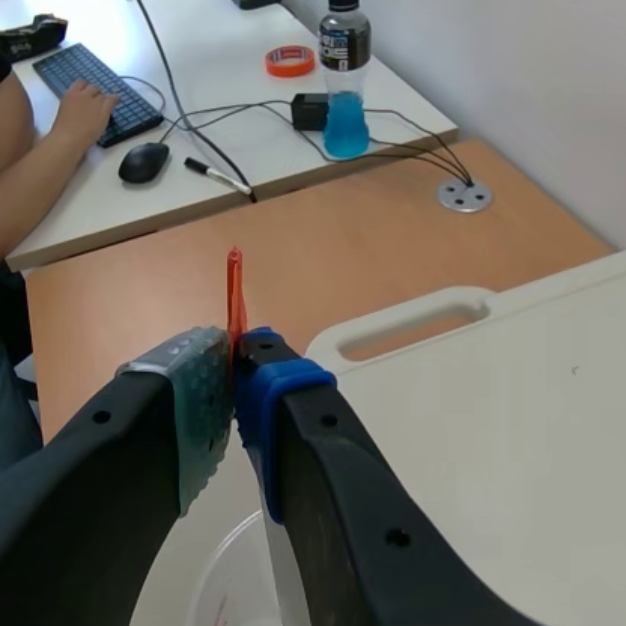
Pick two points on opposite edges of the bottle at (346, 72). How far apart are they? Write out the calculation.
Real size ≈ 5.6 cm
Edge pixels: (324, 72), (364, 72)
Size in pixels = 364 − 324 = 40 px
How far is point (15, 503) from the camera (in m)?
0.069
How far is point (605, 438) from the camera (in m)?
0.318
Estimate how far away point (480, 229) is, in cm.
77.7
